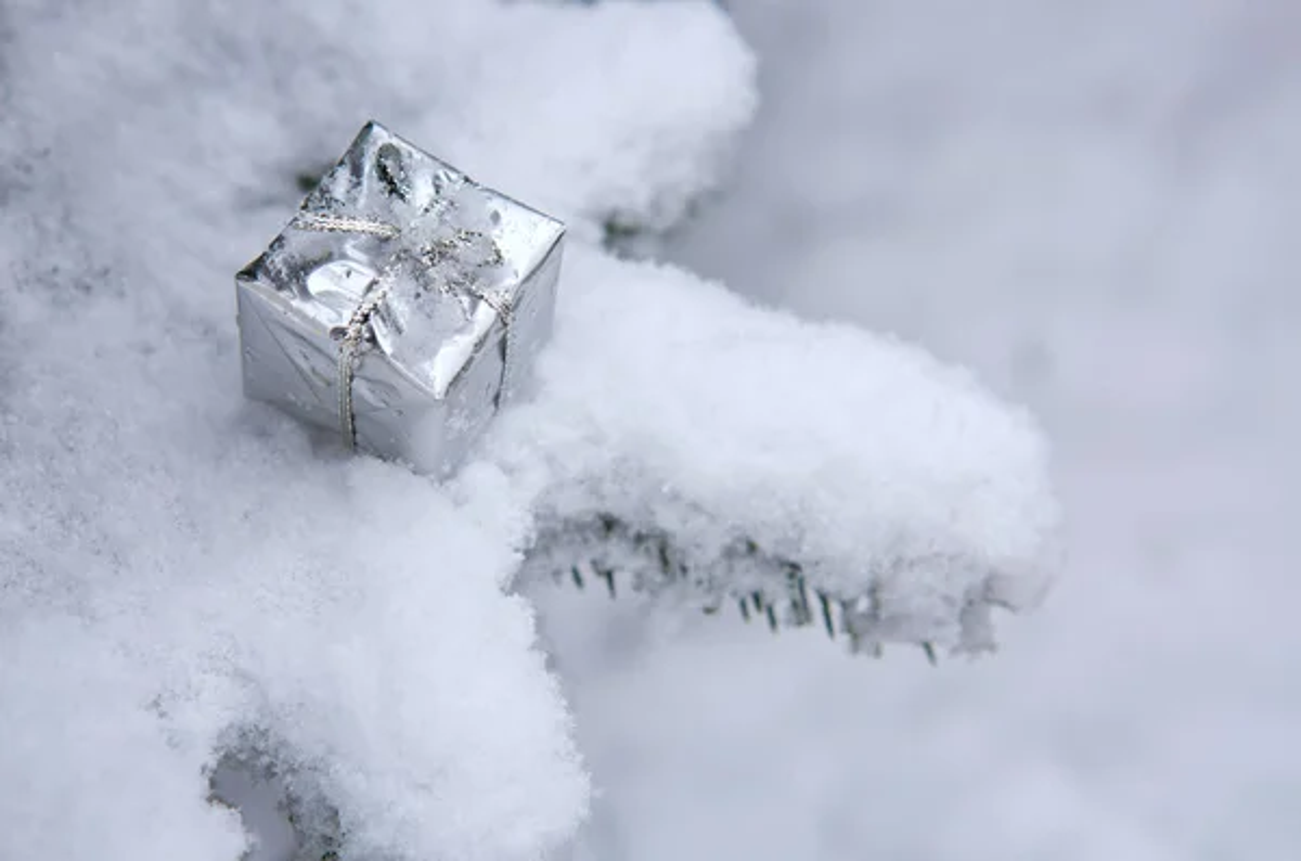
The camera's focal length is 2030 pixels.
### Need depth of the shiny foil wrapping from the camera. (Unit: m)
0.253

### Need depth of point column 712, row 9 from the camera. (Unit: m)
0.313

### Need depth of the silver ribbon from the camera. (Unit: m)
0.253

